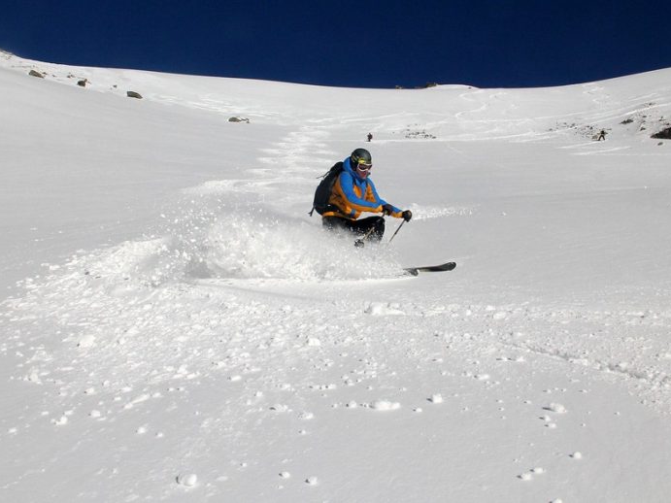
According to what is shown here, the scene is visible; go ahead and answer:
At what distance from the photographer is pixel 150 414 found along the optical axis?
2748mm

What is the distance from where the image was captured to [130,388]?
9.98 ft

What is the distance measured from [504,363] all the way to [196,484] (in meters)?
1.87

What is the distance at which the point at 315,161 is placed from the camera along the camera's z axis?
17582 millimetres

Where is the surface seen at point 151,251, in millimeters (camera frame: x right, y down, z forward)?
(-2034, 5, 6323)

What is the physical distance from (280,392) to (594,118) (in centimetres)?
2881

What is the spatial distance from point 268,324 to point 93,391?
1.31 meters

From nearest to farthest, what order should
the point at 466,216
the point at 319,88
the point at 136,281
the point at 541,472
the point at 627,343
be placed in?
the point at 541,472 → the point at 627,343 → the point at 136,281 → the point at 466,216 → the point at 319,88

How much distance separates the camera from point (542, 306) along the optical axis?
14.4 feet

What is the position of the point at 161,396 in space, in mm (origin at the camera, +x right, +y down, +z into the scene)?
(-900, 752, 2952)

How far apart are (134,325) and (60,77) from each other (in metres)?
40.0

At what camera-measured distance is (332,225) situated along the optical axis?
290 inches

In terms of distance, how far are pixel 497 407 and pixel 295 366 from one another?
3.86ft

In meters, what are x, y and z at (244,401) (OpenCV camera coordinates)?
(-0.46, 0.76, 2.86)

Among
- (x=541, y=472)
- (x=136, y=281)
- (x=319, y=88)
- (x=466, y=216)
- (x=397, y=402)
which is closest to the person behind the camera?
(x=541, y=472)

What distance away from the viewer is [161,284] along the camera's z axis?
203 inches

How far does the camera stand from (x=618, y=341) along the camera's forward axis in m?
3.52

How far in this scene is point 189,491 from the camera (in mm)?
2147

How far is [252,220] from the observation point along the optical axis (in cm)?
689

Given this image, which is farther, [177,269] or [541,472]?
[177,269]

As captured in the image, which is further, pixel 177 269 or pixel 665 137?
pixel 665 137

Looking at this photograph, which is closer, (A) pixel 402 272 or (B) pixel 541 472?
(B) pixel 541 472

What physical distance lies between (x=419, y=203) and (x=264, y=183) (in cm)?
389
